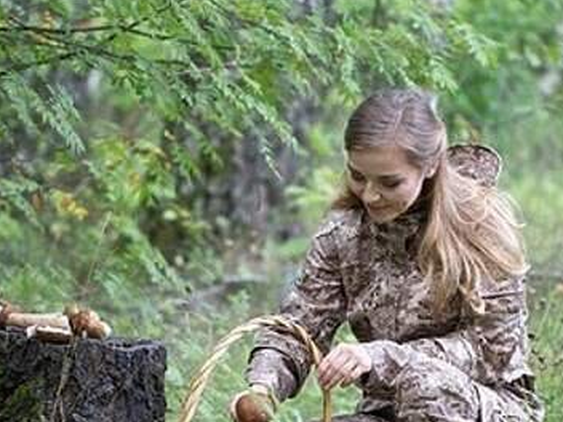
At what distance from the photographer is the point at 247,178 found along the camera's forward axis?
7898mm

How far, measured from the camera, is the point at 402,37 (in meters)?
4.91

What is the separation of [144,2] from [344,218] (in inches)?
31.2

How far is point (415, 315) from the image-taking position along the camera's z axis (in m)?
4.15

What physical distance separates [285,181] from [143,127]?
4.54 feet

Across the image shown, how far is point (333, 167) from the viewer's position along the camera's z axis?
9.54 m

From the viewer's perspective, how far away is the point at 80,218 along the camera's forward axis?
20.9 feet

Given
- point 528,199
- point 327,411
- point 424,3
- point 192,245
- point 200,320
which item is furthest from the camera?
point 528,199

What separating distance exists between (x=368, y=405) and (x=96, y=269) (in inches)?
65.0

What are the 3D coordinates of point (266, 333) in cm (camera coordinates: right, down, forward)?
(-4, 32, 413)

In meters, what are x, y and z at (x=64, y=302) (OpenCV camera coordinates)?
(-0.80, 0.34, 5.80)

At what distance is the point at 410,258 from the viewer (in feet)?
13.7

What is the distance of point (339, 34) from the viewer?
4619 mm

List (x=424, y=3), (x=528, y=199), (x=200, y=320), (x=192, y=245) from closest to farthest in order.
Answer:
1. (x=424, y=3)
2. (x=200, y=320)
3. (x=192, y=245)
4. (x=528, y=199)

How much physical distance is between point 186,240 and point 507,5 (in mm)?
4282

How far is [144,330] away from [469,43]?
1.78 m

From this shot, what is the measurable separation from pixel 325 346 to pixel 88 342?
80cm

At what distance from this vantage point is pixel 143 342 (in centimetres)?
403

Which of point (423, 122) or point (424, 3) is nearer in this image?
point (423, 122)

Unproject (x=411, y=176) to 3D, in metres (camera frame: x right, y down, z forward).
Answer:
(0.33, -0.09, 4.00)

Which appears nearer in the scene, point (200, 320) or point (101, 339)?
point (101, 339)

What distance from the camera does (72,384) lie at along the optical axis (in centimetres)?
387

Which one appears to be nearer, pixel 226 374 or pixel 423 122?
pixel 423 122
